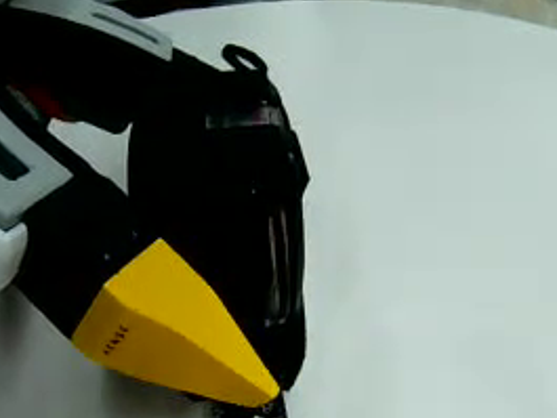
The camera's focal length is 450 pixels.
The range from the camera to the point at (318, 211) is 0.205 meters.
Measured from the camera, the point at (480, 227) is 0.200 meters away.
The range from the camera to the point at (186, 398) is 0.143 meters.
Of the point at (461, 1) and the point at (116, 36), nearest the camera position is the point at (116, 36).
